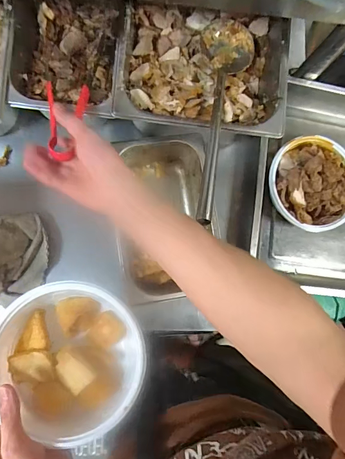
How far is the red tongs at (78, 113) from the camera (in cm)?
49.0
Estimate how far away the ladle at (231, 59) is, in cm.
53.8
